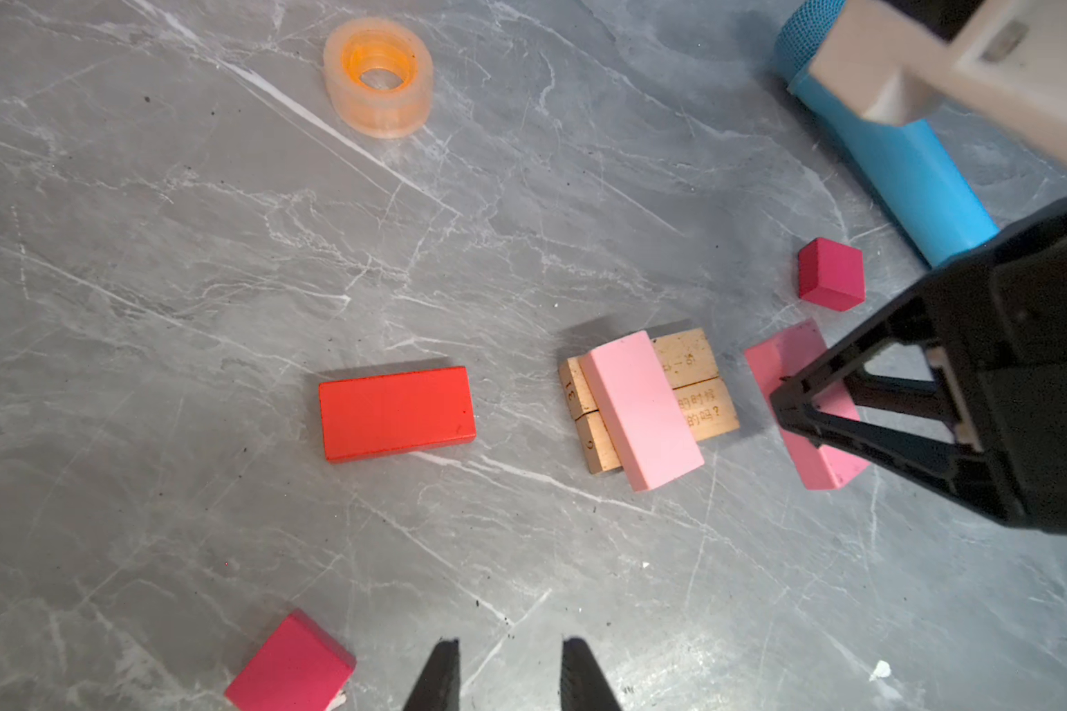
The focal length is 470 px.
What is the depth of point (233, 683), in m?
0.157
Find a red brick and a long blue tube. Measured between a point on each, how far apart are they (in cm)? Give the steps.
Red brick: pixel (396, 412), depth ≈ 19.0 cm
Long blue tube: pixel (898, 161), depth ≈ 27.5 cm
Gap in the image plane ≈ 30.8 cm
Depth gap = 27.5 − 19.0 = 8.5 cm
Straight-line distance = √(gap in the image plane² + depth gap²) = √(30.8² + 8.5²) = 32.0 cm
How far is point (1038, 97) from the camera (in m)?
0.101
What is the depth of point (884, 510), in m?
0.245
